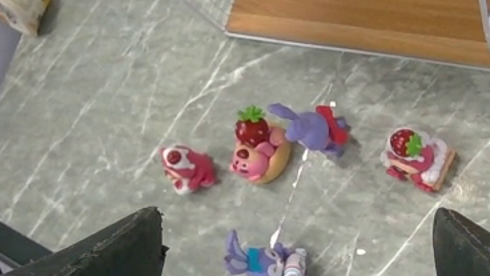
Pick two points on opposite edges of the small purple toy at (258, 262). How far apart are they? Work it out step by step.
Real size ≈ 7.2 cm
Opposite edges: (227, 254), (306, 275)
Size in pixels = √((306 - 227)² + (275 - 254)²) = 82 px
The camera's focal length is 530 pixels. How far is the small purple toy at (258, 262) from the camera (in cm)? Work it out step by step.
Depth = focal length × real size / size in pixels = 530 × 7.2 / 82 = 46.5 cm
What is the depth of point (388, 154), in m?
0.425
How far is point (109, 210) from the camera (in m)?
0.596
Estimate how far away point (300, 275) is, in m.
0.445
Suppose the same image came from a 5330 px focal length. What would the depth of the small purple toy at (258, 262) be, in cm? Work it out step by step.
Depth = focal length × real size / size in pixels = 5330 × 7.2 / 82 = 468.0 cm
